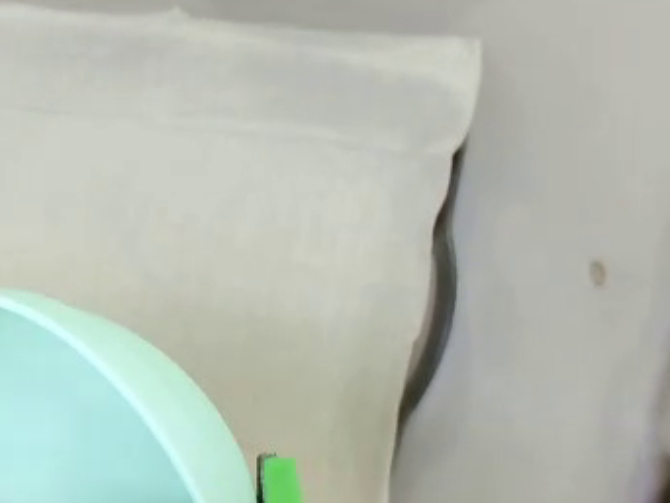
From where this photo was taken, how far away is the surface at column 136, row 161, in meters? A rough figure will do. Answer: Approximately 0.45 m.
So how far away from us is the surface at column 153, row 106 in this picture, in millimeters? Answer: Maybe 449 mm.
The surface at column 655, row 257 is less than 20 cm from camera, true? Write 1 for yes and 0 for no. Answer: 0
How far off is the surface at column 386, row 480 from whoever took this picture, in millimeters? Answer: Looks like 392 mm.
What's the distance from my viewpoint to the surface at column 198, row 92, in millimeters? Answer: Close to 446 mm.
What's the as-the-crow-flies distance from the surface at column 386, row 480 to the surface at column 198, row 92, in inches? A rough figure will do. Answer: Somewhere around 10 in.
